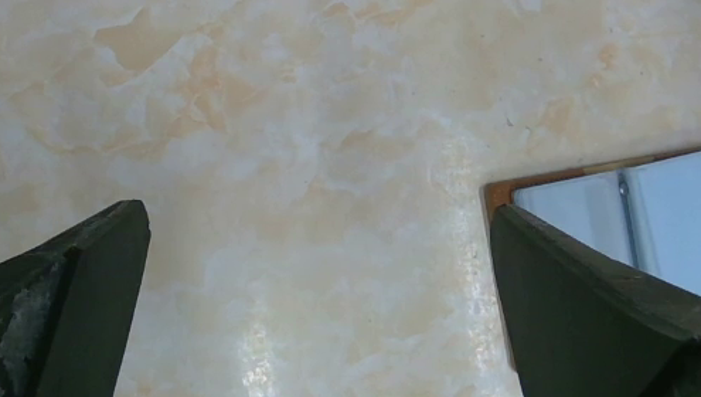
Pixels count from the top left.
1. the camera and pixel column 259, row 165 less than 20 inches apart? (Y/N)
Y
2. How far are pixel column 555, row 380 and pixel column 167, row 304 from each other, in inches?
Close to 9.2 inches.
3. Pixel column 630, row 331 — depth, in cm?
Depth: 8.7 centimeters.
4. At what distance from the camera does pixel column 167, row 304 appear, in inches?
It's roughly 12.1 inches from the lens.
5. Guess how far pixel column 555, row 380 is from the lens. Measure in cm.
It's 11.3 centimeters away.
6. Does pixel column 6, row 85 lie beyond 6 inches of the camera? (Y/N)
Y
